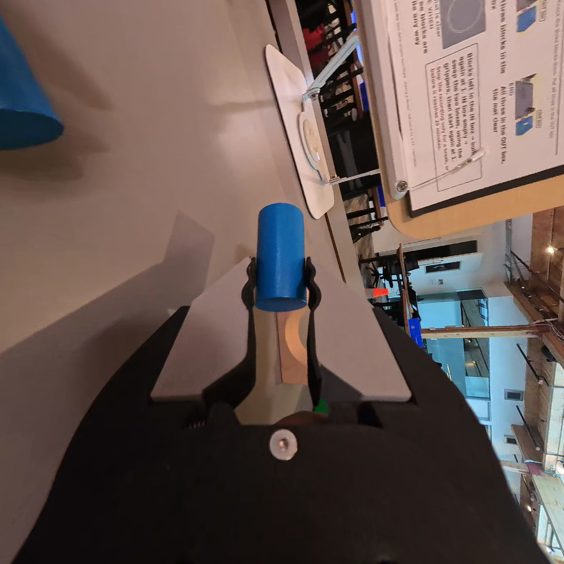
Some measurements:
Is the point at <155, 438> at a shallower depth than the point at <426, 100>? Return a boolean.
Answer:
true
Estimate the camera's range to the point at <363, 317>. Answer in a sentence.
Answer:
Measured from the camera, the point at <363, 317> is 90 mm away.
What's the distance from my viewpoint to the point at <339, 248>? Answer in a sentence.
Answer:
Along the camera's viewing axis, the point at <339, 248> is 485 mm out.
